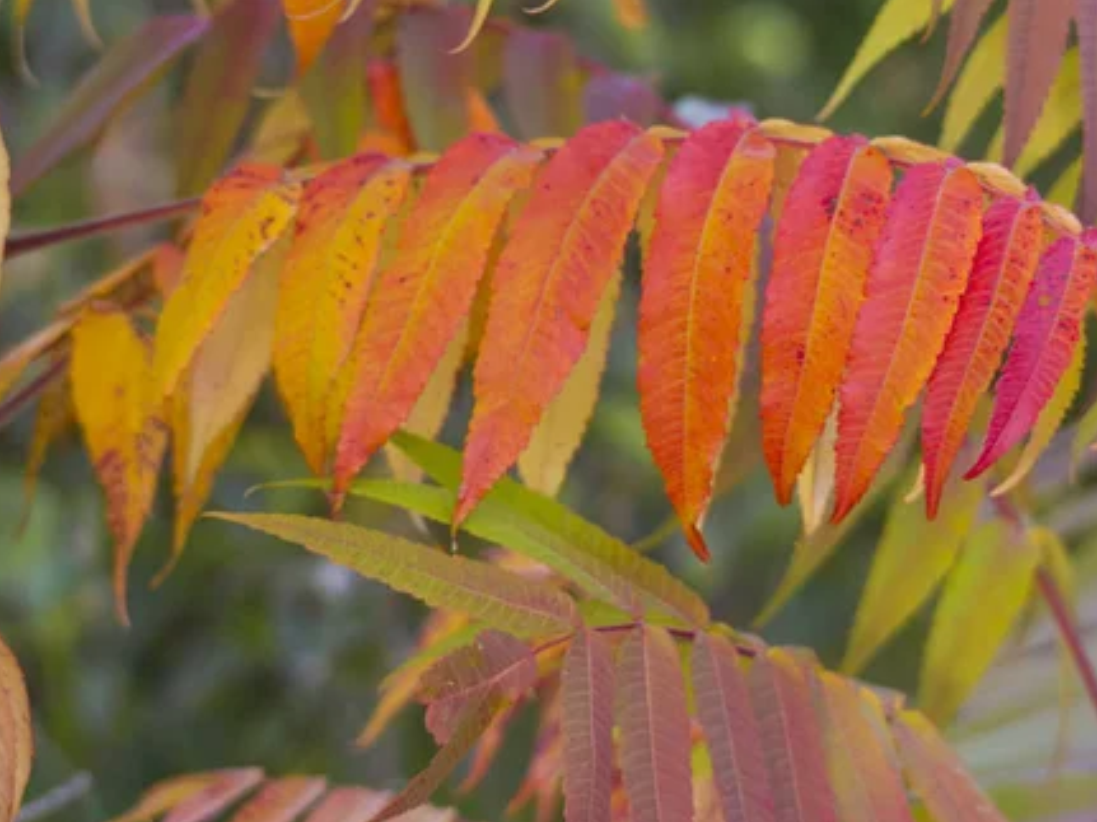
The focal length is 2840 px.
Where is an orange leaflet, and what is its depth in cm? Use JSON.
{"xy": [701, 304], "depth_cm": 60.1}
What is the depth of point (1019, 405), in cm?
57.2
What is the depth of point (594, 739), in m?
0.591
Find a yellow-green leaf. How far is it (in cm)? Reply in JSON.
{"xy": [907, 568], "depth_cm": 75.7}
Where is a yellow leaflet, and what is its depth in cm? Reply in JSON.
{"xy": [118, 426], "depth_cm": 69.5}
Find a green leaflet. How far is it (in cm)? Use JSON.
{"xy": [428, 573], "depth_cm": 60.4}
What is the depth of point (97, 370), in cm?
69.8
